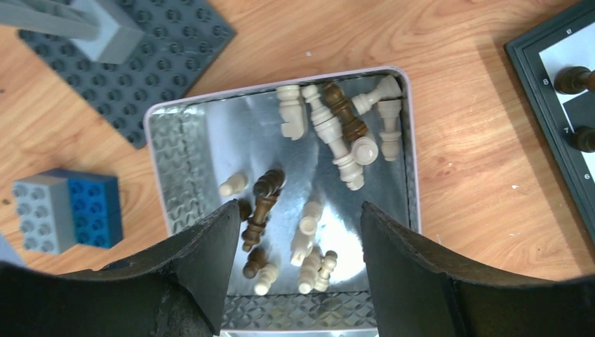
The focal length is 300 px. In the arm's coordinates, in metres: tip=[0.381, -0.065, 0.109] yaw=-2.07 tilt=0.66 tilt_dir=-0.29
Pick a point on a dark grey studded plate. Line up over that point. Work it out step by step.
Dark grey studded plate: at (189, 31)
Going straight down, the gripper lands at: (319, 165)
Error right in the image ~ -0.097 m
Error up in the image ~ 0.098 m
Image right, in the arm's axes = (cos(yaw), sin(yaw)) = (cos(-2.07), sin(-2.07)) = (-0.479, -0.878)
Image up, in the arm's axes = (-sin(yaw), cos(yaw)) = (0.878, -0.479)
Move = error right * image right + error up * image up = -0.097 * (-0.479, -0.878) + 0.098 * (0.878, -0.479) = (0.133, 0.038) m
New position = tip + move = (0.381, -0.065) + (0.133, 0.038) = (0.514, -0.027) m
Length of the move = sqrt(0.133**2 + 0.038**2) = 0.138 m
Lined up already (within 0.02 m)? 0.138 >= 0.02, so no
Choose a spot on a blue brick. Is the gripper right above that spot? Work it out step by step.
Blue brick: at (97, 228)
Going straight down, the gripper lands at: (319, 165)
Error right in the image ~ -0.193 m
Error up in the image ~ -0.062 m
Image right, in the arm's axes = (cos(yaw), sin(yaw)) = (cos(-2.07), sin(-2.07)) = (-0.479, -0.878)
Image up, in the arm's axes = (-sin(yaw), cos(yaw)) = (0.878, -0.479)
Move = error right * image right + error up * image up = -0.193 * (-0.479, -0.878) + (-0.062) * (0.878, -0.479) = (0.038, 0.199) m
New position = tip + move = (0.381, -0.065) + (0.038, 0.199) = (0.419, 0.134) m
Length of the move = sqrt(0.038**2 + 0.199**2) = 0.203 m
Lined up (within 0.02 m)? 0.203 >= 0.02, so no
